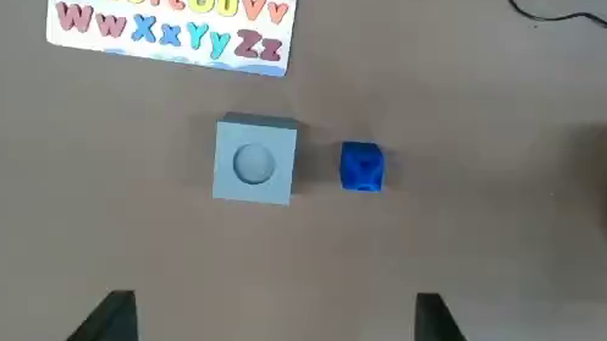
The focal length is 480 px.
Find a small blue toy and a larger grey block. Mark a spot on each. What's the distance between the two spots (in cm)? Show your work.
Small blue toy: pixel (362, 168), depth ~ 54.7 cm
Larger grey block: pixel (255, 160), depth ~ 55.1 cm
Gap in the image plane ~ 12.3 cm
Depth gap = 55.1 - 54.7 = 0.4 cm
Straight-line distance = sqrt(gap in the image plane**2 + depth gap**2) = sqrt(12.3**2 + 0.4**2) = 12.3 cm
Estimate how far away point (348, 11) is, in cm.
58.4
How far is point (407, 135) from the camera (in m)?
0.62
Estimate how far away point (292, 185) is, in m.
0.63
